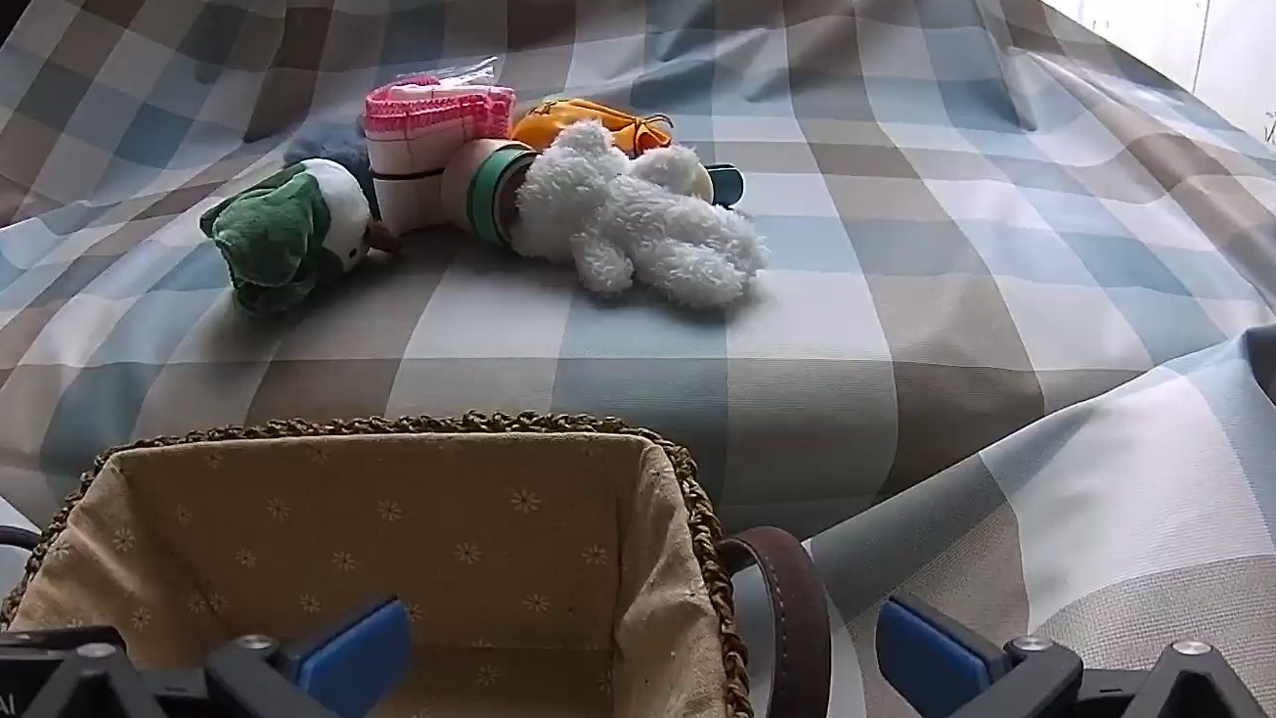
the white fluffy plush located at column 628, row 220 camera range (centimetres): 29
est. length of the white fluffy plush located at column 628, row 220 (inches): 4
